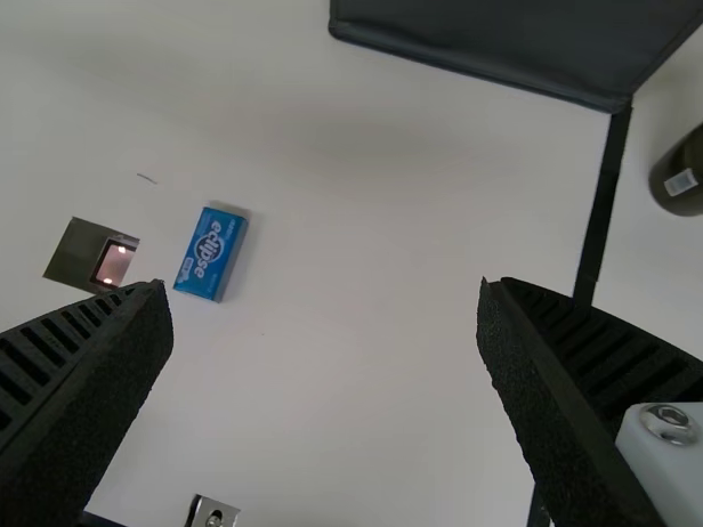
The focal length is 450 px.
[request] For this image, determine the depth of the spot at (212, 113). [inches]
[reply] Roughly 17.4in
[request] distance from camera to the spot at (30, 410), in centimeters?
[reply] Roughly 6.9cm
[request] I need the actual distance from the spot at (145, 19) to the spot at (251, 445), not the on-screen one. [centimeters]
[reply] Roughly 43.9cm
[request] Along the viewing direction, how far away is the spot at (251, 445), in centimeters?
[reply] Roughly 37.1cm
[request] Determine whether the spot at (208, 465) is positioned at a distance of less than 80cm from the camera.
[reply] Yes
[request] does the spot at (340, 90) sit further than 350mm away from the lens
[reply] Yes
